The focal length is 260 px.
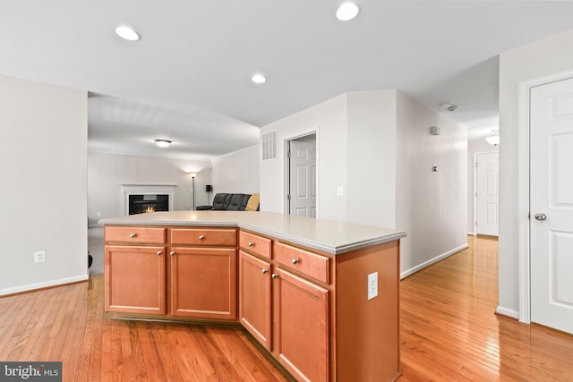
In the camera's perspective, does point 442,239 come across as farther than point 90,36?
Yes

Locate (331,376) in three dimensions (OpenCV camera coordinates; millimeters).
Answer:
(211, 867, 1235)

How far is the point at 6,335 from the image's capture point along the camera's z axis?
2.01 metres

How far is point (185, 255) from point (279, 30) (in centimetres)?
190

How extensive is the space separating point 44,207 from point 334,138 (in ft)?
11.6

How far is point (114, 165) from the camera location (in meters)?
8.24

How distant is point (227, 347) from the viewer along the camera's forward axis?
6.11 ft

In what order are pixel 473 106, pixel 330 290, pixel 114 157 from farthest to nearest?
1. pixel 114 157
2. pixel 473 106
3. pixel 330 290

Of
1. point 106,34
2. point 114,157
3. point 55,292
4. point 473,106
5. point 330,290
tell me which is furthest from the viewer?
point 114,157

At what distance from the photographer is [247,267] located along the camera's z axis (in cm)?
190

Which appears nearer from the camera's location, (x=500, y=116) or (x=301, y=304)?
(x=301, y=304)

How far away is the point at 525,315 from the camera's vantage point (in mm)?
2223

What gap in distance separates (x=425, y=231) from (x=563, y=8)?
271 centimetres

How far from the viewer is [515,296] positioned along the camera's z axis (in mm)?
2312

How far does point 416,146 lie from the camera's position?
359 centimetres

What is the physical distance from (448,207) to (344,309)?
397cm

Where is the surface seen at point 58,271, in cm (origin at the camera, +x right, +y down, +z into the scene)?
(-267, 95, 310)

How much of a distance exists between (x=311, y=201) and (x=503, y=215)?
8.97 feet

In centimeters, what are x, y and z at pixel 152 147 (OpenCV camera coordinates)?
(-388, -127, 765)

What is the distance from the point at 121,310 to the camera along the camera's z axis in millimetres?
2176

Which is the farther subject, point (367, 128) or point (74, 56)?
point (367, 128)

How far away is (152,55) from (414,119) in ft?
10.4

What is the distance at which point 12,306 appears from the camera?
2531 mm
